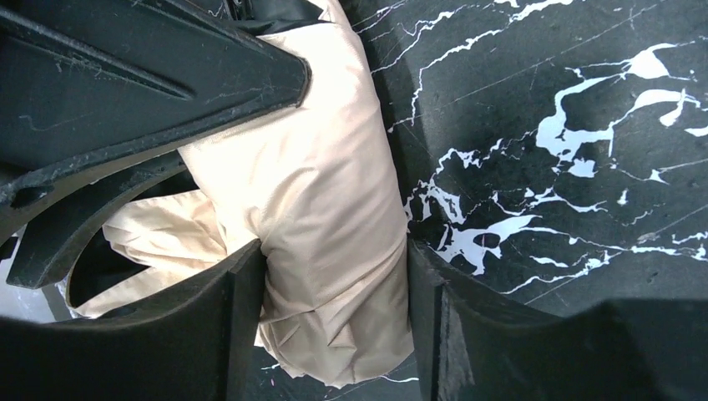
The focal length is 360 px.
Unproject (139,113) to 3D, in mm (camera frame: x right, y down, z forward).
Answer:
(-58, -25, 97)

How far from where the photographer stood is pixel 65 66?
91 mm

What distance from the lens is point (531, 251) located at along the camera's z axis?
135 mm

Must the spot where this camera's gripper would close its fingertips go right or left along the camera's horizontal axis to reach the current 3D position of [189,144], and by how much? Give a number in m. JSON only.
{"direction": "left", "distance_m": 0.047}

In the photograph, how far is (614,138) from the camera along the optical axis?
0.11m

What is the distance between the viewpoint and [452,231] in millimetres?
147

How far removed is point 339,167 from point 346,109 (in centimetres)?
1.9

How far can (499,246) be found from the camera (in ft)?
0.46

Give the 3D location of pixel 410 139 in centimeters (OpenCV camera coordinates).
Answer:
(2.2, -2.6, 14.5)

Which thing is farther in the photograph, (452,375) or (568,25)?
(568,25)

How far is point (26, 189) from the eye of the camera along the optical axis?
0.09 meters

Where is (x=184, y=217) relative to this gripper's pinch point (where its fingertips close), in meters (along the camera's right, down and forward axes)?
(-0.070, -0.011, 0.015)

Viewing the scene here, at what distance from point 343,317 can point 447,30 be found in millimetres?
107

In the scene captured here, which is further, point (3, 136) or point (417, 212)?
point (417, 212)

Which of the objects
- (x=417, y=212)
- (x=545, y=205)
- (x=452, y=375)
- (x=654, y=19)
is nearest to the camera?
(x=452, y=375)

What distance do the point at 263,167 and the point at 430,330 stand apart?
0.07m

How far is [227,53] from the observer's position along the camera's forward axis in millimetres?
104

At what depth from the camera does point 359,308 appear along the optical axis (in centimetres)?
12.7

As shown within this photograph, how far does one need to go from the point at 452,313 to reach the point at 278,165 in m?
0.07

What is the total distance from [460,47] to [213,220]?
0.415ft

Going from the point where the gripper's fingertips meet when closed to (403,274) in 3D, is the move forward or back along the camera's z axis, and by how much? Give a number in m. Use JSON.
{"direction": "back", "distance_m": 0.024}

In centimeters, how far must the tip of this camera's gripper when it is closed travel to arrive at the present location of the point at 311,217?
3.4

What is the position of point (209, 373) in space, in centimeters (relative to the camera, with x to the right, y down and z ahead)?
(-3.1, 3.6, 7.7)

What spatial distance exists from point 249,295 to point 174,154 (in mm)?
65

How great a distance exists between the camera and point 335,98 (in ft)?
0.39

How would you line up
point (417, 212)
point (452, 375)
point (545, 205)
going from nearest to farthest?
point (452, 375), point (545, 205), point (417, 212)

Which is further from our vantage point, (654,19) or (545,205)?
(545,205)
